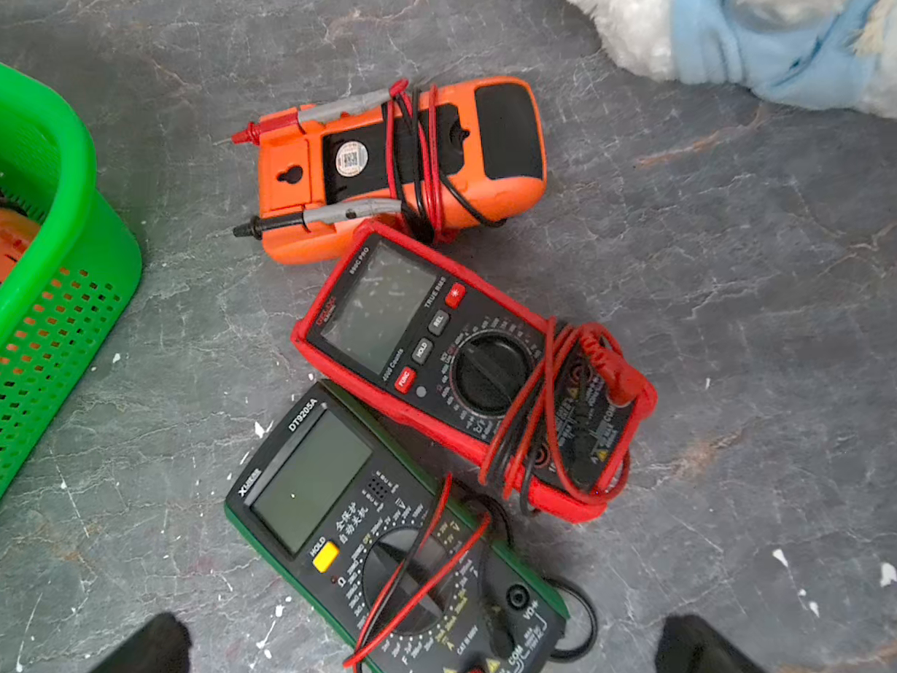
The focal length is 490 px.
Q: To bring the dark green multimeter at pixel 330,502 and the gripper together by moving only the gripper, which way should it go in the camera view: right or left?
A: left
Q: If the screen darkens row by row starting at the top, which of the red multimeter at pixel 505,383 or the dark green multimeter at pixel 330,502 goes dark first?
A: the red multimeter
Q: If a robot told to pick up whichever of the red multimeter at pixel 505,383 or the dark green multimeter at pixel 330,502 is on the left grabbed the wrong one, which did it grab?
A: the red multimeter
